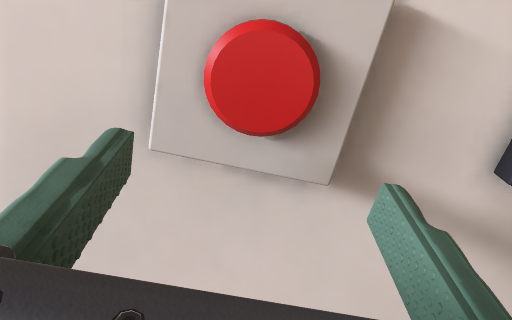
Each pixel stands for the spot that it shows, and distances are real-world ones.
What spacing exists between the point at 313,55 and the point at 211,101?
0.185 feet

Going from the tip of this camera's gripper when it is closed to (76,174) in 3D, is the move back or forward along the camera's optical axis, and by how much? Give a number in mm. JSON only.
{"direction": "back", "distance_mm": 45}

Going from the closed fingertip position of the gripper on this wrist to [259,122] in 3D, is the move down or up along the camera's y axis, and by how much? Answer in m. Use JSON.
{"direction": "up", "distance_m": 0.027}

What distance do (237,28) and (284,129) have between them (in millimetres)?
57

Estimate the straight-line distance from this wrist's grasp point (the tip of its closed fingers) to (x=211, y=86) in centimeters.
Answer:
6.1

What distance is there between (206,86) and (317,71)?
5.7 centimetres

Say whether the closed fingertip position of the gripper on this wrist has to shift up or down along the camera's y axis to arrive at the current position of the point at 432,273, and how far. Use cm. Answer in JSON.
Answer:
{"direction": "down", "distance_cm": 2.5}

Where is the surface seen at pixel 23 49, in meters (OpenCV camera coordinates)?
(-0.130, -0.062, 0.208)

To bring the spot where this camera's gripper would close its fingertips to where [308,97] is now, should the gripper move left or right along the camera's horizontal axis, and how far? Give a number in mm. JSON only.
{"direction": "right", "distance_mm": 26}

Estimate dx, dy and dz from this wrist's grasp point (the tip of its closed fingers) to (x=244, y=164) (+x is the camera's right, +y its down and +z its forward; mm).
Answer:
(-7, -5, 66)

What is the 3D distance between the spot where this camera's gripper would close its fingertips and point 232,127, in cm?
5.5

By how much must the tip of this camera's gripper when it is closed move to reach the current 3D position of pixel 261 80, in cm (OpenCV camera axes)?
(0.2, -4.7, 3.4)

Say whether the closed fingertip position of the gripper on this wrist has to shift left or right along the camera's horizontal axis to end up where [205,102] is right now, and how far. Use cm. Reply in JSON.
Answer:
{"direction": "left", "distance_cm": 2.8}

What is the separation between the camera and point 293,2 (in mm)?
181

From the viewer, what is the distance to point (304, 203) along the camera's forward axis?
0.25 metres

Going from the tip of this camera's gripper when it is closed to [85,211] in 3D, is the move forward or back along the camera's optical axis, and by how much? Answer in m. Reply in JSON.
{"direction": "back", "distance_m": 0.049}

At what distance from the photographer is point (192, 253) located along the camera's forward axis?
0.27 m

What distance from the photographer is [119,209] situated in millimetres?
253

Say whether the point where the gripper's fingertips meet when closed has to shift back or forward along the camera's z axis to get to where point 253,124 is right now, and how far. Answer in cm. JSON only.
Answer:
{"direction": "forward", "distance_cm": 4.4}

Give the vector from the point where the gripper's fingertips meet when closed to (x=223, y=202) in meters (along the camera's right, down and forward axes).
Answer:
(-0.022, 0.021, 0.098)
